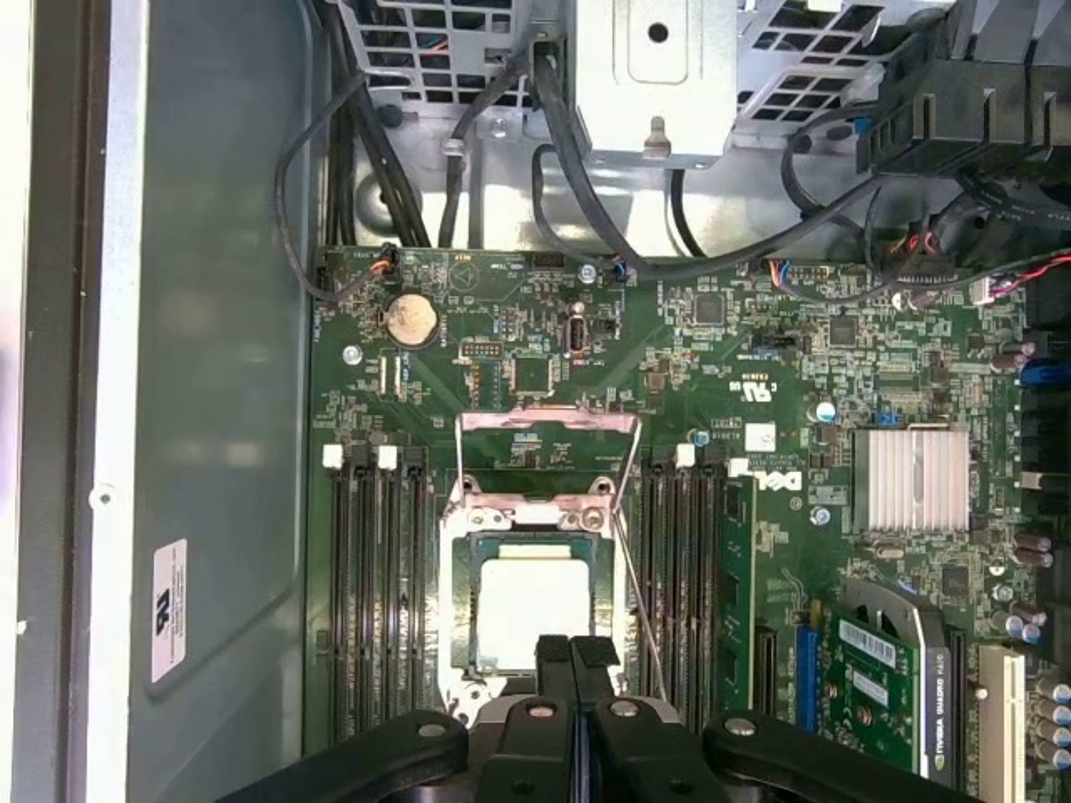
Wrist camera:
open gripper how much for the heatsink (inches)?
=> roughly 2 in
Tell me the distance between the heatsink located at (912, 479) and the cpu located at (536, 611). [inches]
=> Roughly 7 in.
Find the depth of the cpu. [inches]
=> Looks like 10 in.
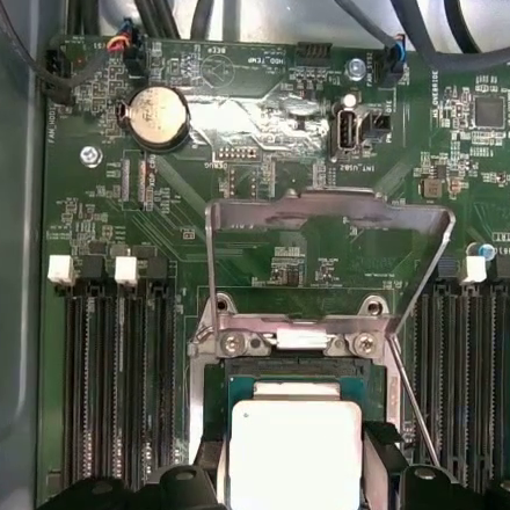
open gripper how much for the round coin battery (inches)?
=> roughly 1 in
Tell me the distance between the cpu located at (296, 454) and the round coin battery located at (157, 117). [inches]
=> Roughly 5 in.
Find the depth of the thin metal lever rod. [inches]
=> Looks like 7 in.
